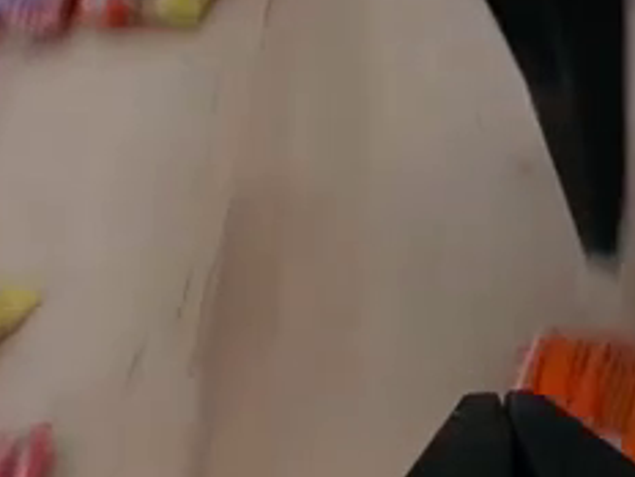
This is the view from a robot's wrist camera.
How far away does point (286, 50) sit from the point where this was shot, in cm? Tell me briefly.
35.0 cm from the camera.
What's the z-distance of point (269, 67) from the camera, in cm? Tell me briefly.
Estimated at 34.5 cm.
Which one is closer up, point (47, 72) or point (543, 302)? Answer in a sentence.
That's point (543, 302).
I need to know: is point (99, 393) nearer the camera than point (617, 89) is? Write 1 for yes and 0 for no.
0
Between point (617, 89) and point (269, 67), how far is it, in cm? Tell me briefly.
roughly 18.7 cm
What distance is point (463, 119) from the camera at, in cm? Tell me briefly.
Somewhere near 31.1 cm.
